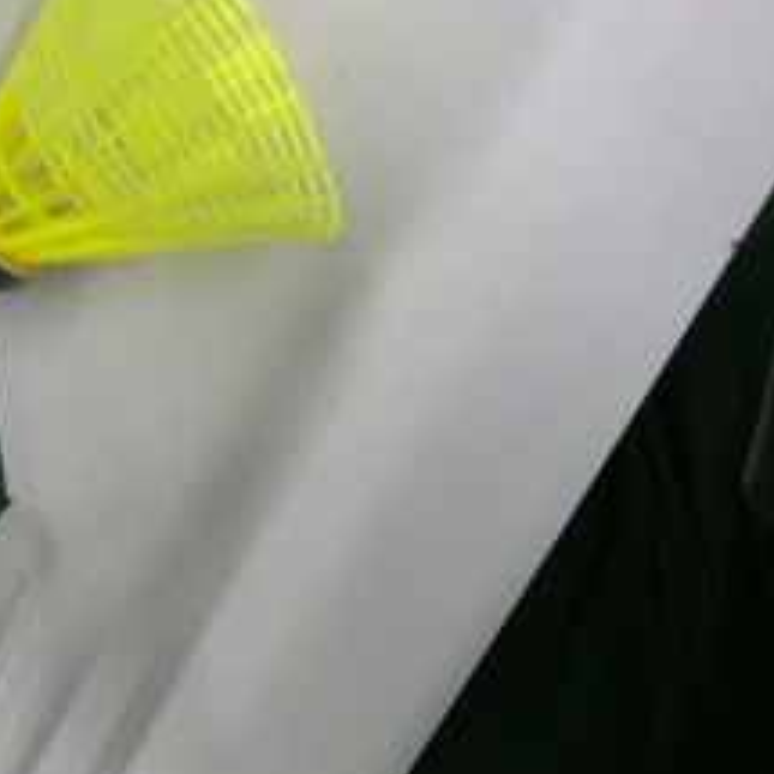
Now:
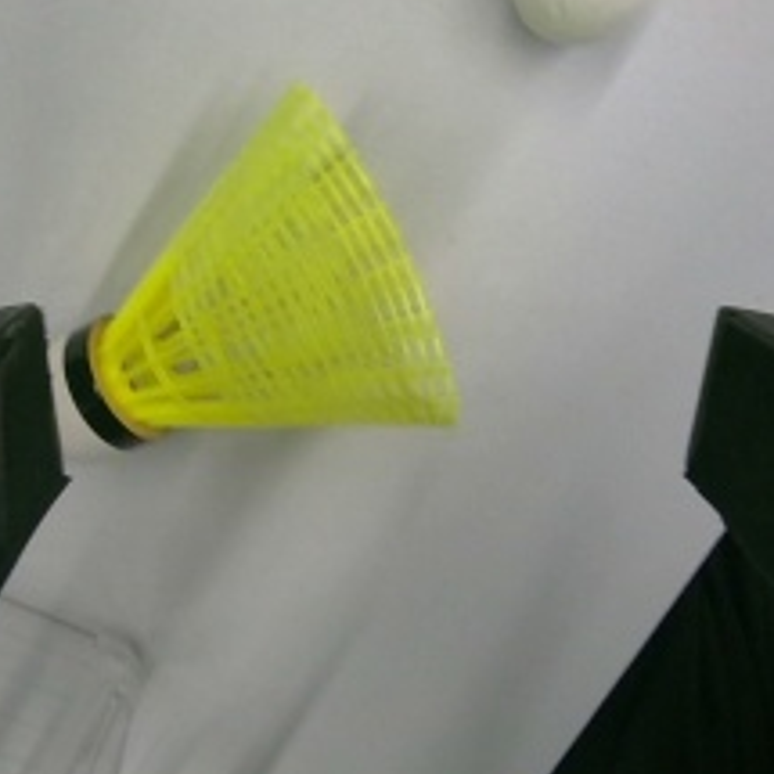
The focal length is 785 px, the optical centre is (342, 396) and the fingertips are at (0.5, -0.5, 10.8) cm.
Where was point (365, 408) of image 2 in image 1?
[256, 236]
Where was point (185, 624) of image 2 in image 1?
[90, 497]
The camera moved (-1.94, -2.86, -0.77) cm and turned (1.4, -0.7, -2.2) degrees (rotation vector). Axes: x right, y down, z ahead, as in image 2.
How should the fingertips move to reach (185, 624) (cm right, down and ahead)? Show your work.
Match in image 1: (90, 497)
Lens distortion: small
Without the rotation = (90, 497) rotated by (-1.4, 0.7, 2.2) degrees = (96, 507)
Shift in y = 507 - 624 = -117 px
Pixels from centre = 507 - 396 = 111 px
Depth = (focal length × move down - pixels from centre × move ahead) / shift = (785 × (-2.86) - 111 × (-0.77)) / (-117) = (-2245.1 - (-85.47)) / (-117) = -2159.63 / (-117) = 18.5 cm
Right of the camera = (x - centre x) × depth / focal length = (185 - 342) × 18.5 / 785 = -3.7 cm
Down from the camera = (y - centre y) × depth / focal length = (624 - 396) × 18.5 / 785 = 5.4 cm
Offset = (right, down, depth) - fingertips = (-3.7, 5.4, 18.5) - (0.5, -0.5, 10.8) = (-4.2, 5.9, 7.7) cm
Between the fingers? no
